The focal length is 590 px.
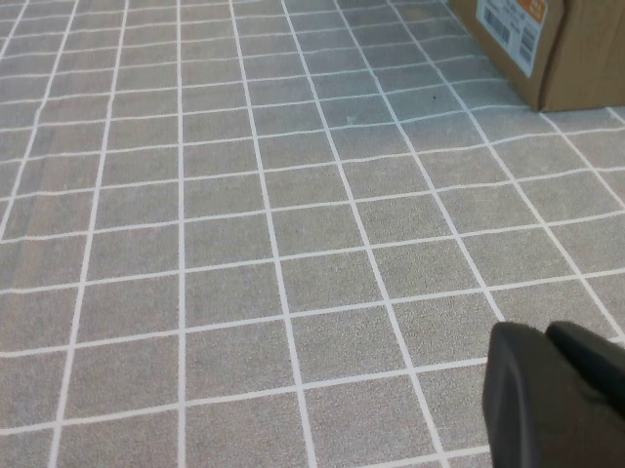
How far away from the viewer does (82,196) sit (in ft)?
1.147

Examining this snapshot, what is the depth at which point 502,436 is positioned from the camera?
0.102 meters

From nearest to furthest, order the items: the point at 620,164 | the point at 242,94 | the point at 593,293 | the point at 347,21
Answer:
1. the point at 593,293
2. the point at 620,164
3. the point at 242,94
4. the point at 347,21

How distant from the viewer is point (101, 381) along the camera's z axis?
0.255 metres

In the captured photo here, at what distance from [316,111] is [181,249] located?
15.6 centimetres

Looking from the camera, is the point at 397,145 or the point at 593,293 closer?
the point at 593,293

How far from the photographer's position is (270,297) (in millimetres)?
289

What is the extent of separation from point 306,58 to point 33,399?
33.1 cm

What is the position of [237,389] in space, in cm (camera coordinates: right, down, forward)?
(-3.0, 6.0, 25.1)

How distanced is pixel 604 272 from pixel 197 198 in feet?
0.724

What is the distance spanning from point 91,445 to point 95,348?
4.8cm

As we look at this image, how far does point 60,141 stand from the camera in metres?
0.391

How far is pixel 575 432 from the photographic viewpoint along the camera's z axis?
0.074 metres

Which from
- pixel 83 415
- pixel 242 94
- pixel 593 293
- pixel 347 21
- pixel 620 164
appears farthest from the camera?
pixel 347 21

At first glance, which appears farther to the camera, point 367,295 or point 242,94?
point 242,94

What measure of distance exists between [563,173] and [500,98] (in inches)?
3.55

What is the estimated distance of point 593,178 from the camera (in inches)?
13.84

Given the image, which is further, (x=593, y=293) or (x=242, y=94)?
(x=242, y=94)

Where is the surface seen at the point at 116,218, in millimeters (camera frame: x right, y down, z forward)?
(-108, -16, 334)

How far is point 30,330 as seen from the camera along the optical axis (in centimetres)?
27.7

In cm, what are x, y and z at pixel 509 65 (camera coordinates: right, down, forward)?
(14.5, -13.2, 43.4)

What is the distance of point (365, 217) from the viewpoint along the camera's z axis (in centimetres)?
33.1

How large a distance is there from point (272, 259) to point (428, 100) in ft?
0.620
